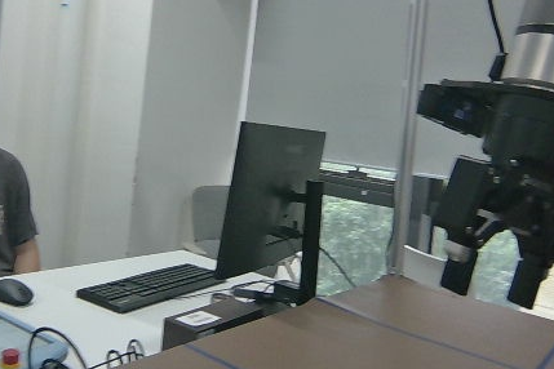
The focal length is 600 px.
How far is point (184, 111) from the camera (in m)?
2.691
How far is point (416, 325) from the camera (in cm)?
111.5
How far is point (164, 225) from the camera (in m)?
2.657
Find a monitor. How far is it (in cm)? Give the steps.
Position in the image: (273, 210)
Edge pixels: (267, 266), (285, 127)
Apparent size = √((285 − 267)² + (266 − 127)²) = 140 px
Physical size ≈ 31.0 cm
Distance from the camera = focal length × physical size / apparent size = 600 × 31.0 / 140 = 132.9 cm
